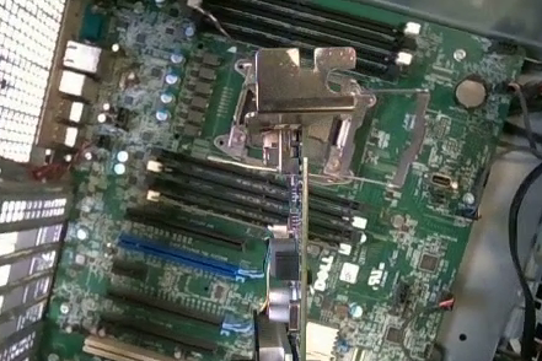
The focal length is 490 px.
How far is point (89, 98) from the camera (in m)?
0.34
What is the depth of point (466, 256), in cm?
35.6
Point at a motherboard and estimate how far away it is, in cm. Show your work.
Position in the image: (159, 294)
Edge pixels: (65, 153), (461, 257)
Size in the image = sqrt((461 - 65)^2 + (257 - 153)^2) = 409 px
Real size ≈ 29.3 cm
Distance = focal length * real size / size in the image = 490 * 29.3 / 409 = 35.1 cm
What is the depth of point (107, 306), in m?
0.36
